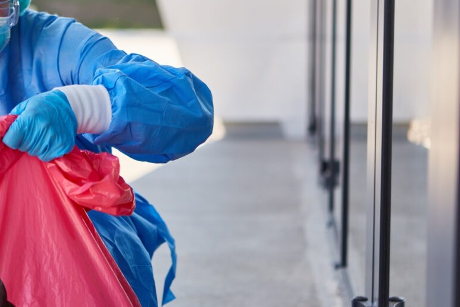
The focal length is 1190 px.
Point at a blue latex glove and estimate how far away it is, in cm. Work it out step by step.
Pixel: (43, 126)
Edges: (10, 147), (71, 108)
Apparent size = sqrt((71 - 10)**2 + (147 - 108)**2) = 72 px
Actual size ~ 10.7 cm
Distance = focal length * actual size / apparent size = 1190 * 10.7 / 72 = 176.8 cm
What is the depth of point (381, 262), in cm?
221.5
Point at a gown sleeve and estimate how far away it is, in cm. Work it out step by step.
Pixel: (138, 98)
Edges: (61, 40), (200, 143)
Apparent size = sqrt((200 - 61)**2 + (143 - 40)**2) = 173 px
Actual size ~ 27.8 cm
Distance = focal length * actual size / apparent size = 1190 * 27.8 / 173 = 191.2 cm
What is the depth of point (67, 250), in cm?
185.4
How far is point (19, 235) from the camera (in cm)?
185.6
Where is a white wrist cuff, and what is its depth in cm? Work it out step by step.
Pixel: (89, 107)
Edges: (74, 85), (106, 130)
Apparent size = sqrt((106 - 74)**2 + (130 - 85)**2) = 55 px
Actual size ~ 8.5 cm
Distance = focal length * actual size / apparent size = 1190 * 8.5 / 55 = 183.9 cm
